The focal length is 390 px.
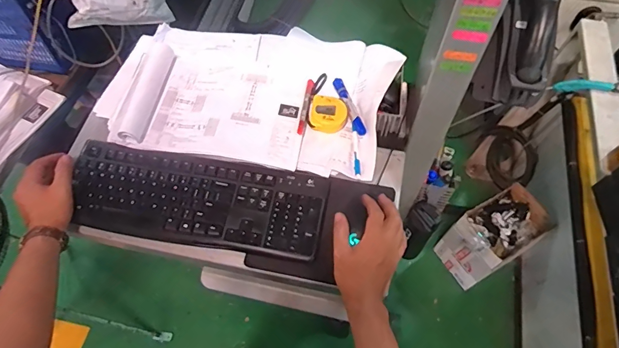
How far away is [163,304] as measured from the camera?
1.668m

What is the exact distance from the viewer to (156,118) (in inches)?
28.48

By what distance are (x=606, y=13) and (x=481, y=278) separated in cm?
112.6

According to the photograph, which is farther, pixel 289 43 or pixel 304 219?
pixel 289 43

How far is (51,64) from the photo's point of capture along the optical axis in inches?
49.45

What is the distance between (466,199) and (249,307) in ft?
3.756

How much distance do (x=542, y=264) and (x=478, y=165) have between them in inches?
23.27

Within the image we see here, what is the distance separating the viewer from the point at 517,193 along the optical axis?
4.808 ft

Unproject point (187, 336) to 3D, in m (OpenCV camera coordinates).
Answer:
(-0.496, 0.660, 1.601)

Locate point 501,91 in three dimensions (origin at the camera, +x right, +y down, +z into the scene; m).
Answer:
(0.292, -0.125, 0.600)

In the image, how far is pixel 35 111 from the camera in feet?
3.822

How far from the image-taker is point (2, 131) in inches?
43.50

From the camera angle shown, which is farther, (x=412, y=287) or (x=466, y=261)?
(x=412, y=287)

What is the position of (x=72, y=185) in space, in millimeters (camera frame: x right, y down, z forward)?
(-399, 19, 664)

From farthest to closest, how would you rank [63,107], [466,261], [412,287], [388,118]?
[412,287] → [466,261] → [63,107] → [388,118]

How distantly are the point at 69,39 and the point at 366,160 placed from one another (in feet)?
3.241

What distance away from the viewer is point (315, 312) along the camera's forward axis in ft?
5.186

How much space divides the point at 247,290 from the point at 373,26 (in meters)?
1.893

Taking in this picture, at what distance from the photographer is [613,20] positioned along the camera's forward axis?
154.0 centimetres

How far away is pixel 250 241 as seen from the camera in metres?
0.626

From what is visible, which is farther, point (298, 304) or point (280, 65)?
point (298, 304)

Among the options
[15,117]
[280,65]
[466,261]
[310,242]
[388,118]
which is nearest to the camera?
[310,242]

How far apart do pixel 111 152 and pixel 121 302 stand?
1.245 m
